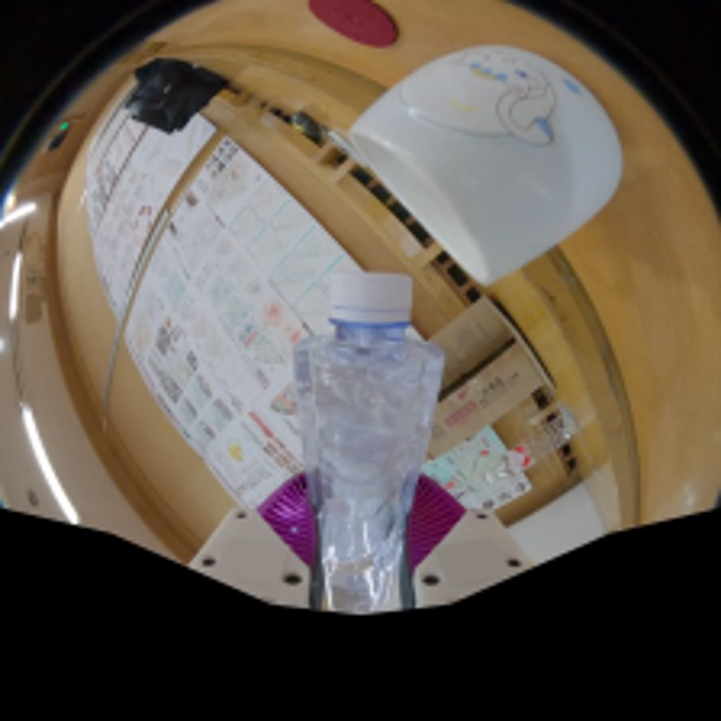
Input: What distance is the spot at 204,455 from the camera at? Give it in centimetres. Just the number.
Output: 116.3
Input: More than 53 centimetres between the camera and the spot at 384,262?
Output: yes
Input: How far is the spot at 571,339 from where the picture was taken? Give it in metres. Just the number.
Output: 0.204
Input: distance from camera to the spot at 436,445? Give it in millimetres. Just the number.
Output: 581
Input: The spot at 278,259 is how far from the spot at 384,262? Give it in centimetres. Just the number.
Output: 31.7
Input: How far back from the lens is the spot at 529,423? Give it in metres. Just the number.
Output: 0.723
